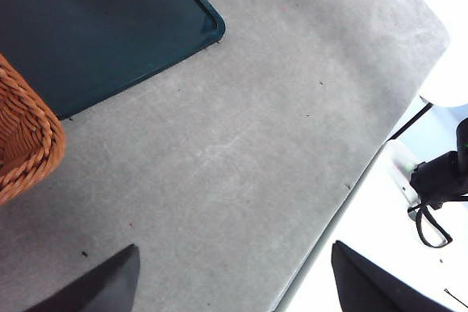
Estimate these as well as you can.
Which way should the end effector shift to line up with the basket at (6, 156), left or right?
Left
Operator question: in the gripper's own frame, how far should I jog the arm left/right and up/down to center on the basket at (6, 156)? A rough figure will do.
Left by 0.17 metres, down by 0.02 metres
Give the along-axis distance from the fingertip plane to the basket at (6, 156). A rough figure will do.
Roughly 0.16 metres
